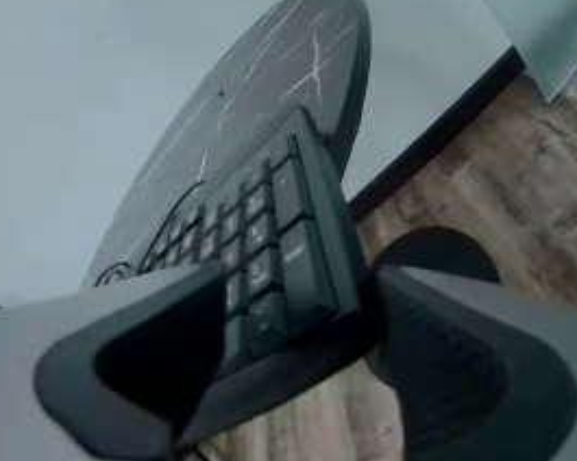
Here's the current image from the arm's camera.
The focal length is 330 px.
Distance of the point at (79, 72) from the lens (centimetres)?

71.5 cm

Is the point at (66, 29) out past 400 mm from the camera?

Yes

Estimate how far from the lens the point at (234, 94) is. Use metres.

0.386 m

